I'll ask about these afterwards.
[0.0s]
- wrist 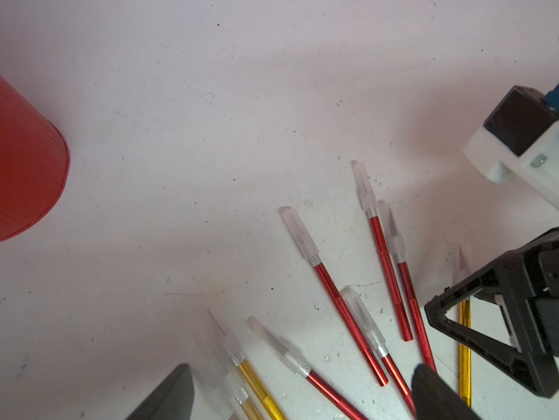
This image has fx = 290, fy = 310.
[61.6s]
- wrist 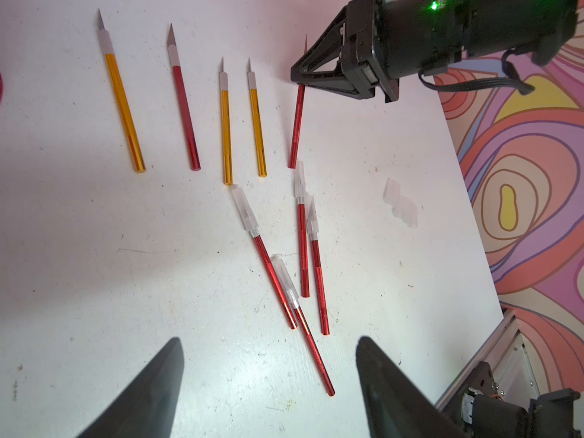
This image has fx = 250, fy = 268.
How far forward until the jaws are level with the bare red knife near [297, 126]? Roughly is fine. 25 cm
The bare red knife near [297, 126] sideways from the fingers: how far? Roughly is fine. right: 3 cm
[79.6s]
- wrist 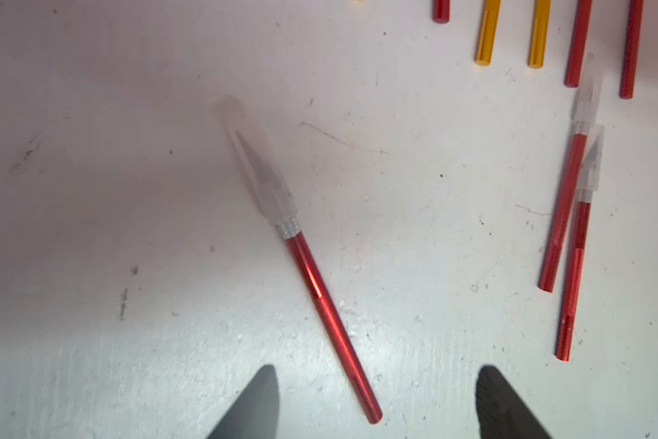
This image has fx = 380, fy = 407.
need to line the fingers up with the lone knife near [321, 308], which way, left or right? left
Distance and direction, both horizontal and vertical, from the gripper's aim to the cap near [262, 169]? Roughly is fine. left: 5 cm, up: 2 cm
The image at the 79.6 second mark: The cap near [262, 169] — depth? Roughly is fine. 15 cm
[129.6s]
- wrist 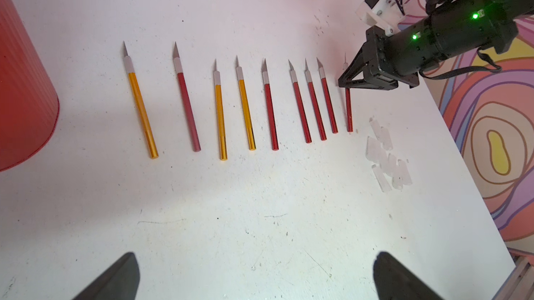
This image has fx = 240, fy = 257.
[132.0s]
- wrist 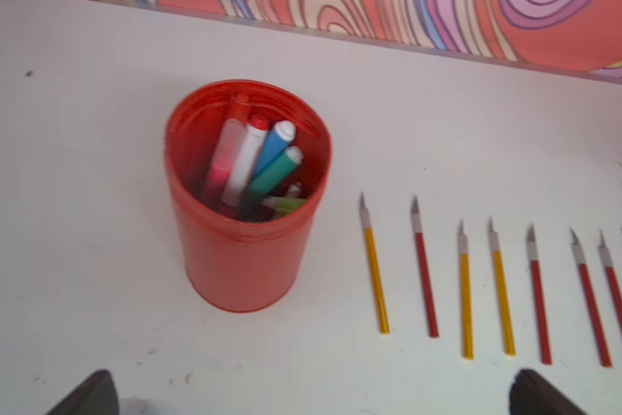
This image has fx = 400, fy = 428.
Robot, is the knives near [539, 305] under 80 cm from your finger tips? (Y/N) Y
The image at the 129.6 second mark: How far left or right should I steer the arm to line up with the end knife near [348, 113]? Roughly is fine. right: 16 cm
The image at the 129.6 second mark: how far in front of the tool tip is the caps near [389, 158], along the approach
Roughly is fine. 30 cm
